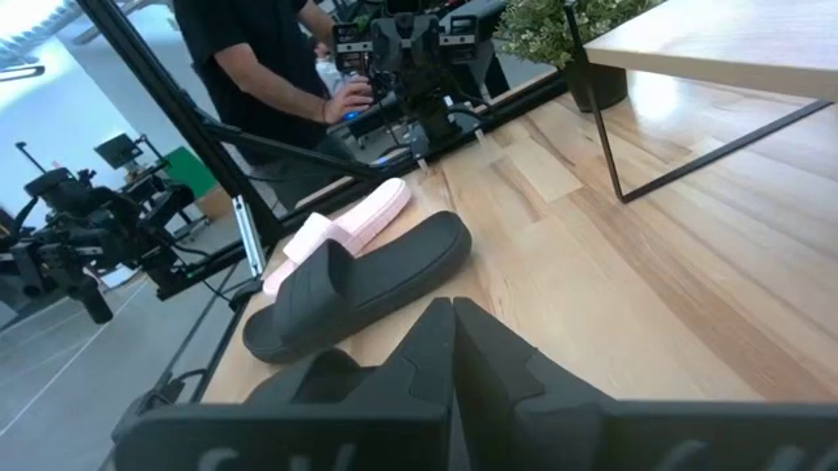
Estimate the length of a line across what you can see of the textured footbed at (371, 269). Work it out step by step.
Actual span ≈ 26.6 cm
Endpoints: (245, 341), (460, 219)
Span in the image = √((460 − 245)² + (341 − 219)²) = 247 px
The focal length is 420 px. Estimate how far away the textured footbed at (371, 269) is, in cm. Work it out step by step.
Distance from the camera = focal length × actual span ÷ span in the image = 420 × 26.6 ÷ 247 = 45.2 cm
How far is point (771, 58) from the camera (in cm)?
16.9
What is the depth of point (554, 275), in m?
0.353
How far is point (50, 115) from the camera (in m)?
4.068
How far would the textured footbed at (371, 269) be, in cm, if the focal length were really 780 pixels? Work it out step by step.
Distance from the camera = focal length × actual span ÷ span in the image = 780 × 26.6 ÷ 247 = 84.0 cm
